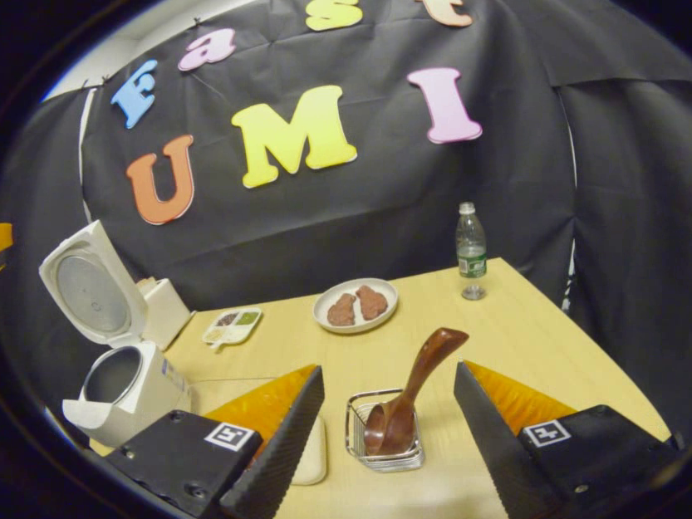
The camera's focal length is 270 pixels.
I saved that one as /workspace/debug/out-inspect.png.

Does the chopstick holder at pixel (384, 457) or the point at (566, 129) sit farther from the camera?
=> The point at (566, 129) is farther.
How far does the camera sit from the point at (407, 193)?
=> Approximately 73.7 centimeters.
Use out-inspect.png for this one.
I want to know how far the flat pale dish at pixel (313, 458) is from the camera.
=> Estimated at 24.1 centimeters.
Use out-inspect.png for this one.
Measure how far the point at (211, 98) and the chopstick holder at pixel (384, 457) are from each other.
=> About 109.8 centimeters.
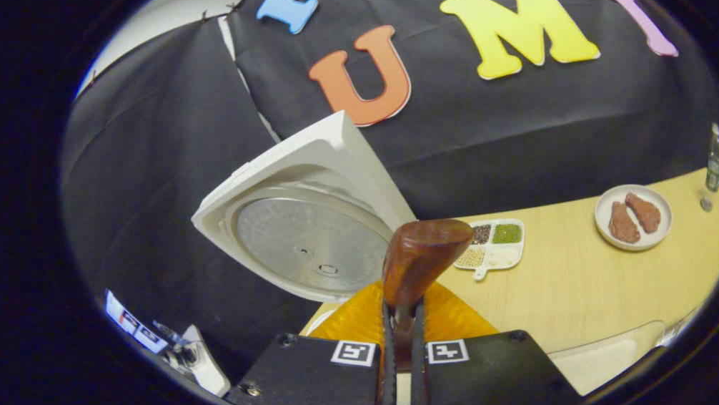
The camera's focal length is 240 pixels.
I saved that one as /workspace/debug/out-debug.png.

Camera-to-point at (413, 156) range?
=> Estimated at 63.9 centimeters.
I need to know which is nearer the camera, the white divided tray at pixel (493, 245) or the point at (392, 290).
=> The point at (392, 290) is in front.
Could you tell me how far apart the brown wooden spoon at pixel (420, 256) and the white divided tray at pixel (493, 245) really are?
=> approx 45.7 centimeters
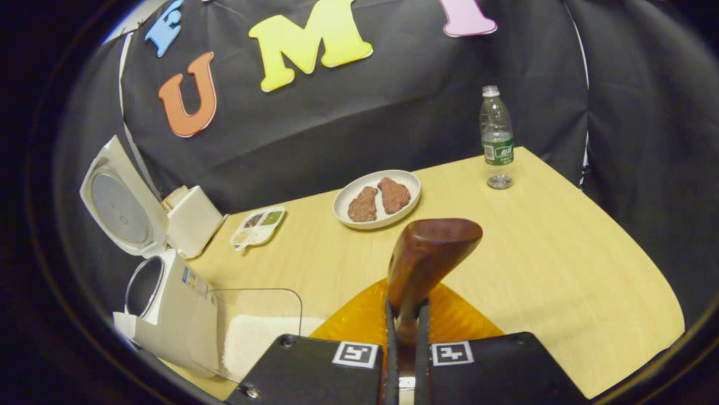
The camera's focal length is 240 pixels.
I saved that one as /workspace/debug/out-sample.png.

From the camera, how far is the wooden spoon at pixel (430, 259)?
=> Roughly 7.9 centimeters from the viewpoint.
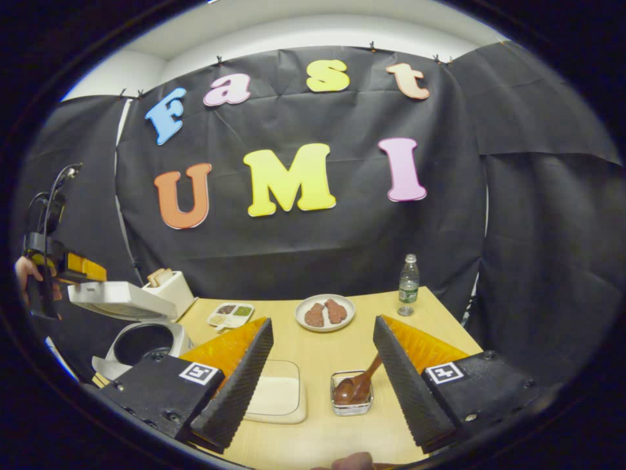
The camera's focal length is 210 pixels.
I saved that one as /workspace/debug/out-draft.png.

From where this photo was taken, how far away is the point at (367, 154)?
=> Approximately 80.8 centimeters.
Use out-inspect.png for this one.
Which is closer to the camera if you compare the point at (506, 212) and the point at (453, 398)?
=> The closer one is the point at (453, 398).
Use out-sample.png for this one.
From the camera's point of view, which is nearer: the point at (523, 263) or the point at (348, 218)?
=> The point at (523, 263) is closest.
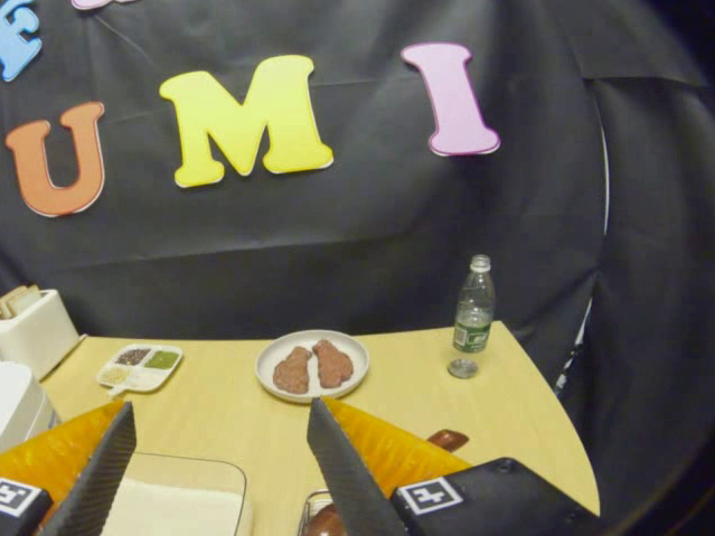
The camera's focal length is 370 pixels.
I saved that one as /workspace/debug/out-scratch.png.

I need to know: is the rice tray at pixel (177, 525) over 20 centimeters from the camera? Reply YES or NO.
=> YES.
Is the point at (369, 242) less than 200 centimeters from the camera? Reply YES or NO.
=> YES.
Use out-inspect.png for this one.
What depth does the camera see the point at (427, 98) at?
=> Depth: 64.7 centimeters.
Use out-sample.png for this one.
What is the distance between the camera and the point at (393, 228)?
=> The depth is 43.2 centimeters.
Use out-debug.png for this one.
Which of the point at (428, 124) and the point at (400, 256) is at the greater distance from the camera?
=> The point at (428, 124), I'd say.
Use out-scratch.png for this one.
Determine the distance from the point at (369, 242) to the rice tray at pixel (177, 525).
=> Roughly 68.6 centimeters.
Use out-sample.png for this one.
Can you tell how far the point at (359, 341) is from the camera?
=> Roughly 8.0 centimeters.
